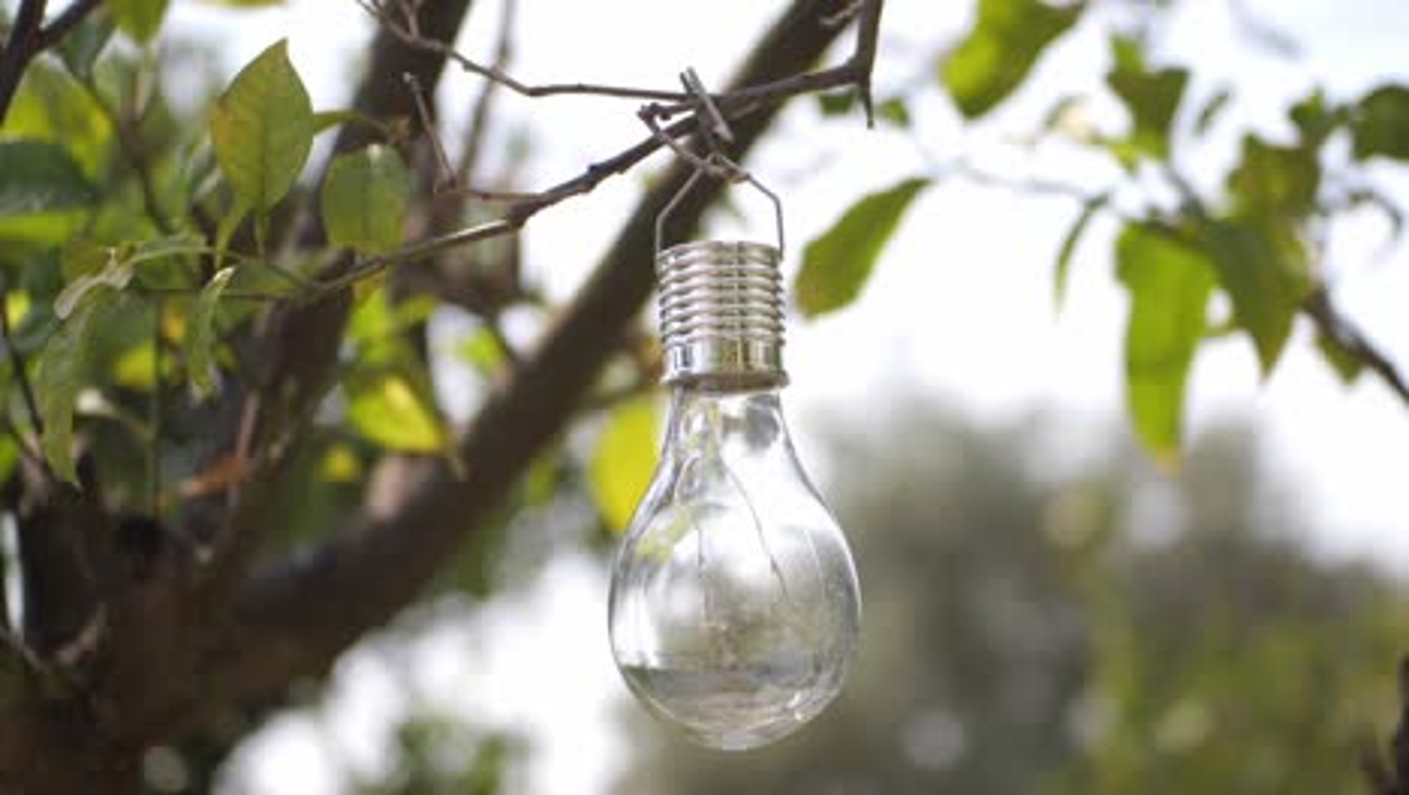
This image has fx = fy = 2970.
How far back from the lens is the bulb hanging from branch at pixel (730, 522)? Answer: 0.843 m
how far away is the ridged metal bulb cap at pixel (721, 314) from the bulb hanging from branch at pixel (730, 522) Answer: 0.059 m
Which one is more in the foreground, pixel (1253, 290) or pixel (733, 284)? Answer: Pixel (733, 284)
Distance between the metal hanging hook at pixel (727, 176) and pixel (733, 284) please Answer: 0.042 m
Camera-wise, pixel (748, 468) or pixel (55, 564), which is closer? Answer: Pixel (748, 468)
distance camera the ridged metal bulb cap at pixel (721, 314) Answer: 0.843 m
